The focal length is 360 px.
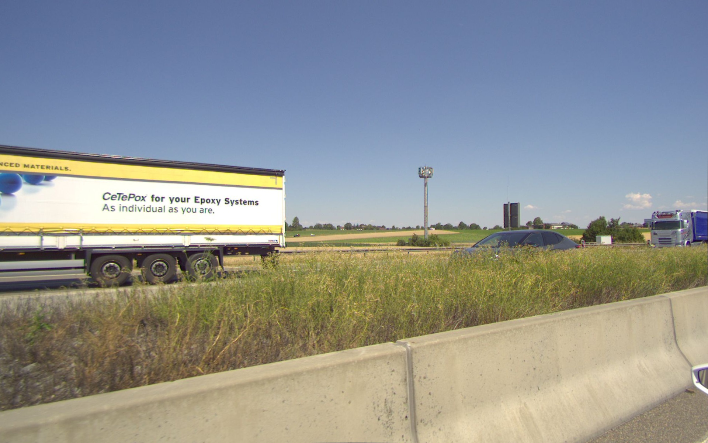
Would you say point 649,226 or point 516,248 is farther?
point 649,226

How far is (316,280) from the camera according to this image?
3.31 metres

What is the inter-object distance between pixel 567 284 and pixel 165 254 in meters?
12.1

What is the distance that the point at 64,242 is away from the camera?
1063cm

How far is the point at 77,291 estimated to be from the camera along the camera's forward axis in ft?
31.1

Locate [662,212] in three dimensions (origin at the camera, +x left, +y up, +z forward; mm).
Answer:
(-29447, 1048, 34998)

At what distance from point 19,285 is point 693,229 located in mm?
49504

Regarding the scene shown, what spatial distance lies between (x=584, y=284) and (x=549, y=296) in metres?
1.45

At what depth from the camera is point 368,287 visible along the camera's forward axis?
3.11 meters

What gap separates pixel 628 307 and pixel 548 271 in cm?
104

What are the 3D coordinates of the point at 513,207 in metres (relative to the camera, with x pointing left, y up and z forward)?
(-16.36, 1.69, 37.96)

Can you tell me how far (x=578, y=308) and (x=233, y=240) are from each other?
1208 centimetres

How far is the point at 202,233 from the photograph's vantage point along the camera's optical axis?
3284mm

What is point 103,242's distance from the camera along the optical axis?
11.1 meters

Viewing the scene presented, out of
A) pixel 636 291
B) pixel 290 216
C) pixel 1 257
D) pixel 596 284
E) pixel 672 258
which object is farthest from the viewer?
pixel 290 216

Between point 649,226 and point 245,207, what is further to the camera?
point 649,226

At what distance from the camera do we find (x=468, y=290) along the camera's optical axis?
3.65 m

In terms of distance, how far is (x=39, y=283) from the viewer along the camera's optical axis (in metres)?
11.6

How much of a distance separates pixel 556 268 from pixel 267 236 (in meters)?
10.8

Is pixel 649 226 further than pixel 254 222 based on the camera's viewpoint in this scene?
Yes

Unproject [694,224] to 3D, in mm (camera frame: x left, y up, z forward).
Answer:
(-32967, -2, 35481)

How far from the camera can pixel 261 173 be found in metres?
13.7

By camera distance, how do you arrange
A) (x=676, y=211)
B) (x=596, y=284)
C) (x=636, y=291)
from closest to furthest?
1. (x=636, y=291)
2. (x=596, y=284)
3. (x=676, y=211)
